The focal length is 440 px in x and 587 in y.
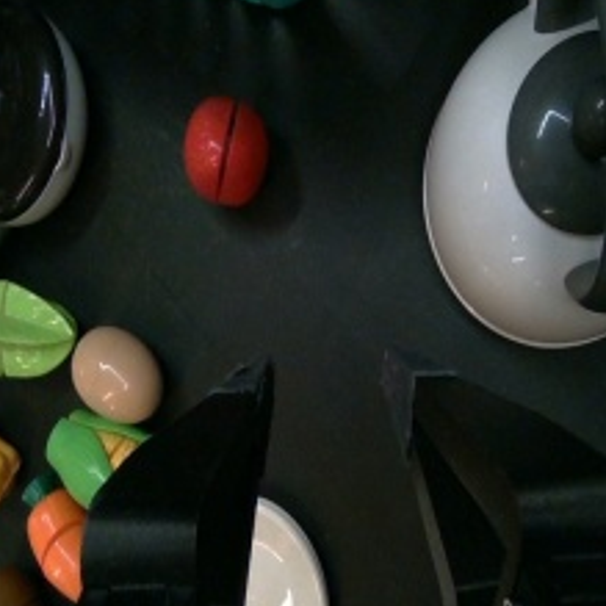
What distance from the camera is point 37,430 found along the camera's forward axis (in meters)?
0.32

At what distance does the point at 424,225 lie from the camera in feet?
0.80

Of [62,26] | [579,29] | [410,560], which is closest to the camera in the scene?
[579,29]

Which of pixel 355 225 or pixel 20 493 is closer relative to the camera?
pixel 355 225

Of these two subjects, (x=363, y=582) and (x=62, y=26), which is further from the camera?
(x=62, y=26)

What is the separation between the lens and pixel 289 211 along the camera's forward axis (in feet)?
0.87

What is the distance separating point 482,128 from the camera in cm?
18.1

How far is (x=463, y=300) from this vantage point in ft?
0.72

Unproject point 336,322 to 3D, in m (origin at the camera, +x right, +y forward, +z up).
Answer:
(0.020, 0.256, -0.009)

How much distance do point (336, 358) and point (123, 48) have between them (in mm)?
219

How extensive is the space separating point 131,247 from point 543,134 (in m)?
0.25

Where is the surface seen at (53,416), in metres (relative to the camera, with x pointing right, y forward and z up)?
(-0.183, 0.318, -0.062)

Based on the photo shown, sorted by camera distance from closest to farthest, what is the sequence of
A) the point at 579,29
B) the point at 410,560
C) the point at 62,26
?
the point at 579,29, the point at 410,560, the point at 62,26

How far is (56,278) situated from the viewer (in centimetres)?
31.8

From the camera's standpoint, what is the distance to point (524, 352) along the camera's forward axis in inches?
8.87

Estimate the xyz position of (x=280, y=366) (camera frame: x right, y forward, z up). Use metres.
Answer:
(-0.013, 0.265, -0.029)

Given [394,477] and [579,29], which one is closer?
[579,29]

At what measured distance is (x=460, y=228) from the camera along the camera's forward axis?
19.4 cm

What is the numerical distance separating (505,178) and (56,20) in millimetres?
323

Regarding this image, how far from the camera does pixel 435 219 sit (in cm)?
21.2

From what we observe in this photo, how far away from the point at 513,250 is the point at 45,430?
32.4cm

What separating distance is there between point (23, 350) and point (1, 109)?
11.6cm

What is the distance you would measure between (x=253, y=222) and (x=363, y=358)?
0.09 m
